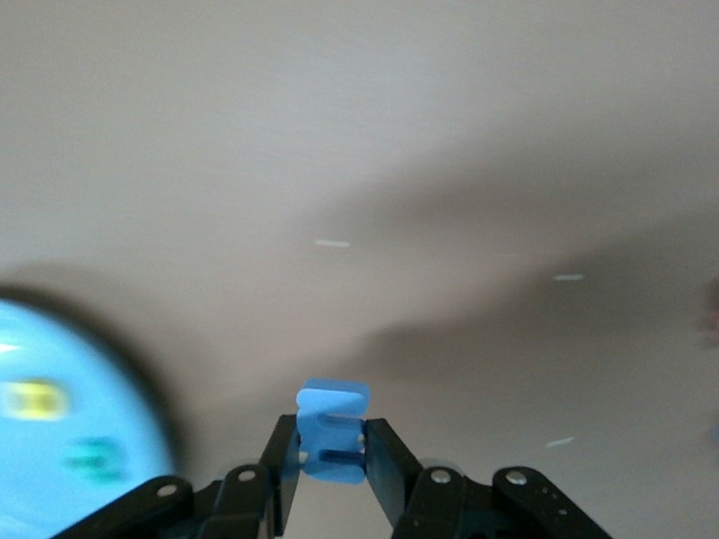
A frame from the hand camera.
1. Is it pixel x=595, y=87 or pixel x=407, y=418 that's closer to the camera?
Pixel x=595, y=87.
